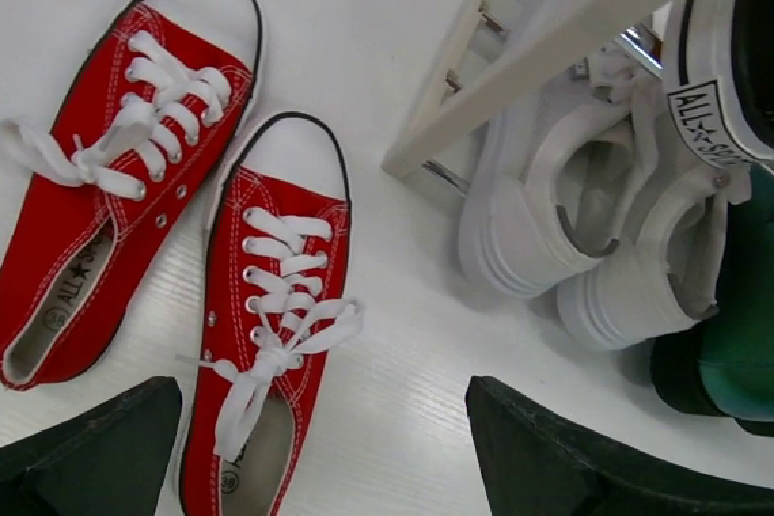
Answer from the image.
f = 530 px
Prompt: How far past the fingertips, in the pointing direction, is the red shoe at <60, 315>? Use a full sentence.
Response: The forward offset of the red shoe at <60, 315> from the gripper's fingertips along the approach axis is 8.6 cm.

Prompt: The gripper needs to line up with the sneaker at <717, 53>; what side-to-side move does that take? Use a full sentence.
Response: The left/right displacement of the sneaker at <717, 53> relative to the tool tip is 12.2 cm to the right.

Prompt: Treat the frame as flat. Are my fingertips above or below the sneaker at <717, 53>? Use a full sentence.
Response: In the frame, the fingertips are below the sneaker at <717, 53>.

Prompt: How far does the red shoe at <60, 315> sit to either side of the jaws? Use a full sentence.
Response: The left/right displacement of the red shoe at <60, 315> relative to the tool tip is 13.2 cm to the left.

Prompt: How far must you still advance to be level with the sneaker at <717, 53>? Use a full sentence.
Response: The forward distance from the fingertips along the gripper's pointing direction to the sneaker at <717, 53> is 8.7 cm.

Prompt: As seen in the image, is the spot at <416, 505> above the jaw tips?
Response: No.

